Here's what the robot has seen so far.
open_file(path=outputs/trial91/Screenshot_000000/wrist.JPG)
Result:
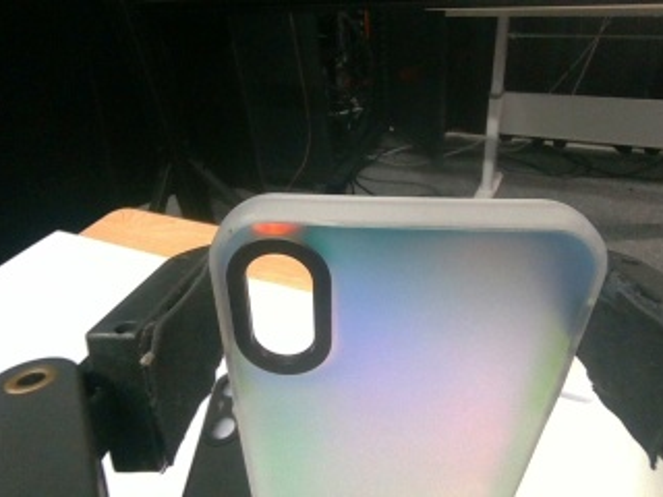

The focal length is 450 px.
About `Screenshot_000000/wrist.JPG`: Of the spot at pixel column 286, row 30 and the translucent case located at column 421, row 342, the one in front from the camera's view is the translucent case located at column 421, row 342.
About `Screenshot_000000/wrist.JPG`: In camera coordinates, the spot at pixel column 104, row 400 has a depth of 0.07m.
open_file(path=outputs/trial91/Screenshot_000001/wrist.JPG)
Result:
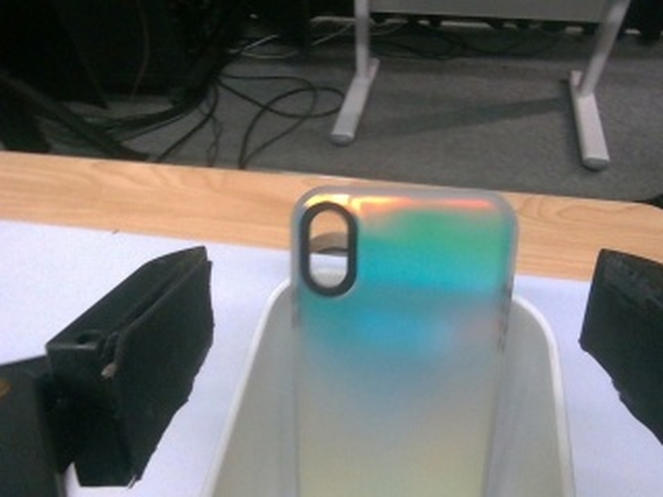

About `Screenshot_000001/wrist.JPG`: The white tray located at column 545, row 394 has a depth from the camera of 0.14m.
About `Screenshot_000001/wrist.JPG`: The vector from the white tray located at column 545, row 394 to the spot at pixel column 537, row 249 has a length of 0.19m.
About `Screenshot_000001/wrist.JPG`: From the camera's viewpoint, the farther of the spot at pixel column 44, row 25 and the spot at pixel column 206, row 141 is the spot at pixel column 206, row 141.
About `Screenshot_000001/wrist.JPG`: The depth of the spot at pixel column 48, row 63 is 1.31m.
